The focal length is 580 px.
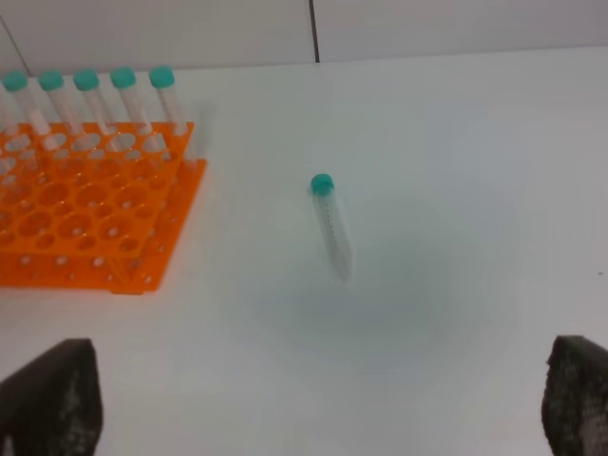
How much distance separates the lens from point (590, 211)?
498mm

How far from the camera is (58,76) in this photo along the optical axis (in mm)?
539

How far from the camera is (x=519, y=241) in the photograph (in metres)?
0.48

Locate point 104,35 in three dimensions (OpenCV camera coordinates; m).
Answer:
(-0.250, -0.241, 0.727)

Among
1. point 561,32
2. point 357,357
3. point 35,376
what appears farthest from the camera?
point 561,32

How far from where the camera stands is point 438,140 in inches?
23.17

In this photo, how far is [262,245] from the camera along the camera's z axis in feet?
1.68

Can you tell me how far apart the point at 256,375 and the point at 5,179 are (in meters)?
0.31

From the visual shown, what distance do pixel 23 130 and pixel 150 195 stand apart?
0.635 ft

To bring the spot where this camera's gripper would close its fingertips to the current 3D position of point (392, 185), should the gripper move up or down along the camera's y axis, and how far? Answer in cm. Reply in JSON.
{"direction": "up", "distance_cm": 7.1}

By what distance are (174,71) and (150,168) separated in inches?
10.11

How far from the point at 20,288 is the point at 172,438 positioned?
213mm

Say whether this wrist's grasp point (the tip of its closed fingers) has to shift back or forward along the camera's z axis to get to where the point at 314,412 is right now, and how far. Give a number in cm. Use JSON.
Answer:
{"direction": "forward", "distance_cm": 27.6}

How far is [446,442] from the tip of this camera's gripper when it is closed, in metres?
0.29

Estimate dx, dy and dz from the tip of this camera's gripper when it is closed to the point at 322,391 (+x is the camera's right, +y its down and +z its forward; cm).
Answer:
(0.9, 8.4, 28.6)

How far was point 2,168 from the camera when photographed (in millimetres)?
563

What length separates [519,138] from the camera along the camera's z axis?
22.70 inches

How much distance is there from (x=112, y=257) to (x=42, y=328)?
87mm

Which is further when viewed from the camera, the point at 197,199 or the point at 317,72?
the point at 317,72

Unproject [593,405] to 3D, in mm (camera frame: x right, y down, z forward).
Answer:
(53, 33, 108)

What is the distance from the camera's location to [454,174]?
0.55 m

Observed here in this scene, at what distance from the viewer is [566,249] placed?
0.47m

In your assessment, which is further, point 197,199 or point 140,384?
point 197,199

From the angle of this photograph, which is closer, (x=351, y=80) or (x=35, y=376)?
(x=35, y=376)

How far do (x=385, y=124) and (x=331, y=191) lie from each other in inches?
4.59

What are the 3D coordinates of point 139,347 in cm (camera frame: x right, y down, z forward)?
(-12.9, 9.1, 45.0)

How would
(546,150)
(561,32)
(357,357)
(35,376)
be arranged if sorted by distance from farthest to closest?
1. (561,32)
2. (546,150)
3. (357,357)
4. (35,376)
